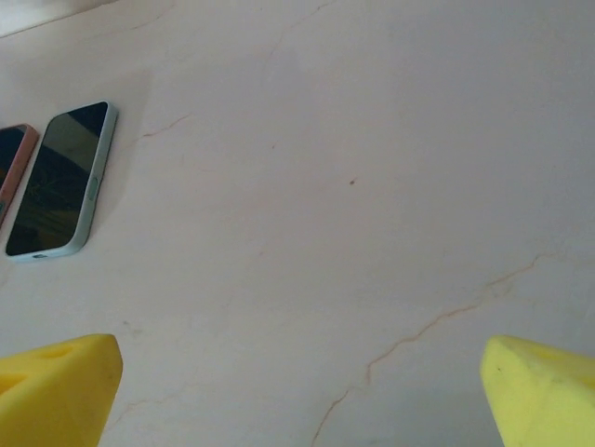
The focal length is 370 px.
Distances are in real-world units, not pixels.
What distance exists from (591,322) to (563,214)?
0.183 feet

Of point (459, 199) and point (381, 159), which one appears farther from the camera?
point (381, 159)

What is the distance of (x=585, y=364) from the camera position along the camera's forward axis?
75 millimetres

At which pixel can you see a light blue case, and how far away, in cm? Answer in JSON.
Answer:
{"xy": [60, 180], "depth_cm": 30.4}

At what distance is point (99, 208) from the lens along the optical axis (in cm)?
29.2

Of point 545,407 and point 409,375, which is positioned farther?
point 409,375

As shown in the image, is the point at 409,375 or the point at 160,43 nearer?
the point at 409,375

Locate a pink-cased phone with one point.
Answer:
(11,163)

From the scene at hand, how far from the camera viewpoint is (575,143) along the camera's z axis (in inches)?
8.05

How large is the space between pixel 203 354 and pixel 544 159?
225 mm

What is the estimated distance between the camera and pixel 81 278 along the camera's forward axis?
0.868ft

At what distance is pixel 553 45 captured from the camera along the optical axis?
0.238m

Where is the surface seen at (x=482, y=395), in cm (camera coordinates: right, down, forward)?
(8.5, 7.8, 16.5)

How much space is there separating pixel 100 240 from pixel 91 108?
14.1cm

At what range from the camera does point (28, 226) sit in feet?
0.954

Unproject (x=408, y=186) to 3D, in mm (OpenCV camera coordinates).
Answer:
(69, -22, 222)

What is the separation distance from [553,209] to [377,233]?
0.093m

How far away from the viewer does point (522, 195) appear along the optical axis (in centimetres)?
20.0

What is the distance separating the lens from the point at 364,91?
0.266 m
